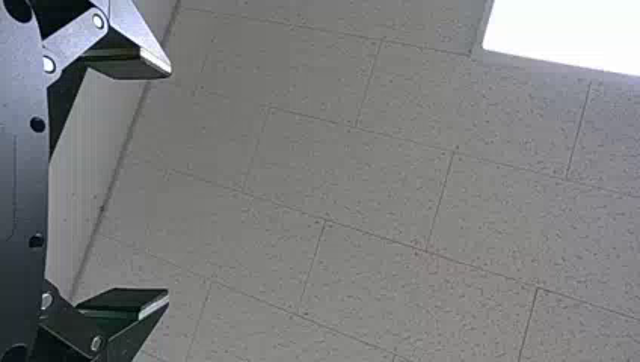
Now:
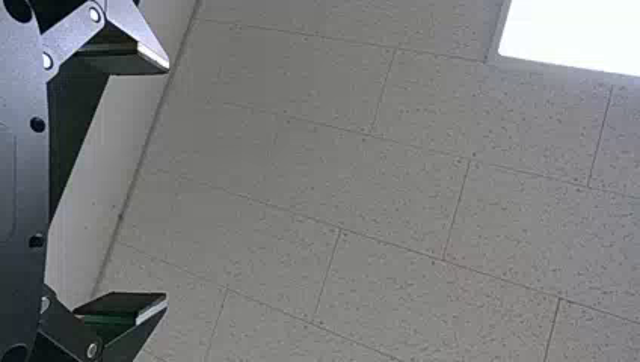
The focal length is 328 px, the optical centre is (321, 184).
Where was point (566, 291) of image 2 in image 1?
[543, 281]
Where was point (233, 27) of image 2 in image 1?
[218, 17]
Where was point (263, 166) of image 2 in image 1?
[248, 158]
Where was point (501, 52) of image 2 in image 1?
[485, 46]
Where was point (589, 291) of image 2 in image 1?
[565, 281]
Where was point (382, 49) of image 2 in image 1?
[368, 41]
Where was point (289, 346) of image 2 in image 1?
[273, 337]
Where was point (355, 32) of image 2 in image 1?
[341, 24]
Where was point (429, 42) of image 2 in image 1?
[415, 36]
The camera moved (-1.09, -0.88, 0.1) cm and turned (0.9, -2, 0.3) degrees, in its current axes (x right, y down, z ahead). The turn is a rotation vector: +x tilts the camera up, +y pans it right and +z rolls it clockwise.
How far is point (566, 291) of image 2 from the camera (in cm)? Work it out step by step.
Match in image 1: (543, 281)
Lens distortion: small
Corrected for the turn = (543, 281) rotated by (-0.9, 2, -0.3) degrees = (562, 288)
Shift in x = 562 − 566 = -4 px, too small to triangulate
Depth by eye ≈ 81.9 cm
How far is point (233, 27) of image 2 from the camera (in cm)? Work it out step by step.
Match in image 1: (218, 17)
Lens distortion: small
Corrected for the turn = (218, 17) rotated by (-0.9, 2, -0.3) degrees = (230, 26)
Shift in x = 230 − 233 = -3 px, too small to triangulate
Depth by eye ≈ 119.1 cm
